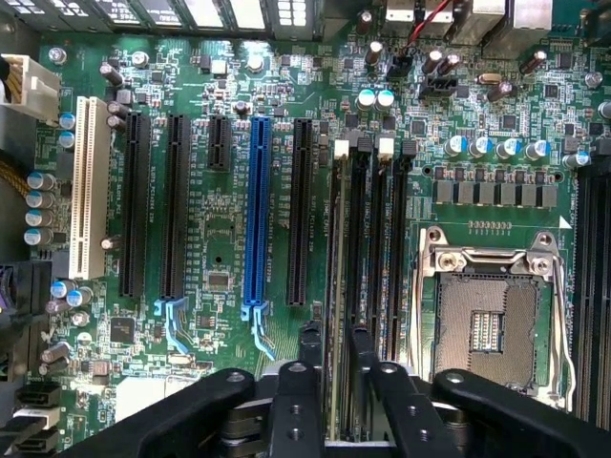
### Which one is more in the foreground, the spot at pixel (507, 427) or the cpu socket at (487, 324)?
spot at pixel (507, 427)

### Estimate depth: the motherboard at (219, 239). In cm, please. Just the number.
18.8

### What's the depth of the spot at pixel (136, 348) in this frame, in cm? Just the number.
18.8

### please estimate depth for the spot at pixel (246, 101)
In cm, please. Just the number.
18.8

### how far between the cpu socket at (487, 324) and the motherboard at (219, 239)
In cm, please. Just the number.
14.0

